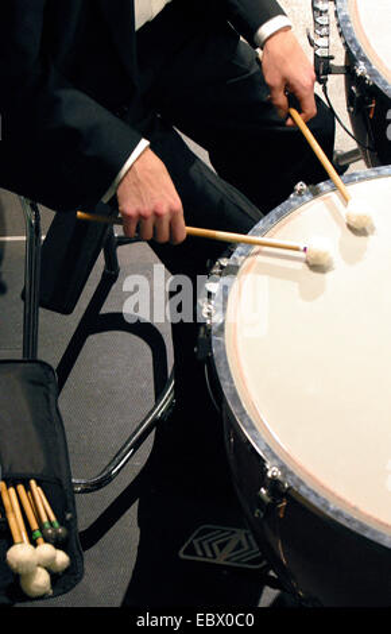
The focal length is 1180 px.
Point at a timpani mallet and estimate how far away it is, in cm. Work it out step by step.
Location: (309, 250)
Opposite edges: (77, 212), (331, 255)
Span in the image = sqrt((331 - 77)^2 + (255 - 212)^2) = 258 px
True span ≈ 32.1 cm
Distance from the camera = focal length * true span / span in the image = 1180 * 32.1 / 258 = 146.8 cm
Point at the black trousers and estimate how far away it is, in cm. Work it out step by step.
Location: (233, 146)
Opposite edges: (197, 417), (217, 20)
Span in the image = sqrt((217 - 197)^2 + (417 - 20)^2) = 398 px
True span ≈ 60.1 cm
Distance from the camera = focal length * true span / span in the image = 1180 * 60.1 / 398 = 178.2 cm
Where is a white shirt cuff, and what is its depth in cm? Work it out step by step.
Location: (126, 169)
Opposite edges: (103, 201), (146, 139)
Span in the image = sqrt((146 - 103)^2 + (201 - 139)^2) = 75 px
True span ≈ 9.7 cm
Distance from the camera = focal length * true span / span in the image = 1180 * 9.7 / 75 = 152.6 cm
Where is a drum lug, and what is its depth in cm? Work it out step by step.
Location: (208, 308)
Opposite edges: (200, 359), (220, 258)
Span in the image = sqrt((220 - 200)^2 + (359 - 258)^2) = 103 px
True span ≈ 12.9 cm
Distance from the camera = focal length * true span / span in the image = 1180 * 12.9 / 103 = 147.8 cm
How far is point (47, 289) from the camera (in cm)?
188.1
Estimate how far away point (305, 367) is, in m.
1.422
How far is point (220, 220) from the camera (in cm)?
171.0
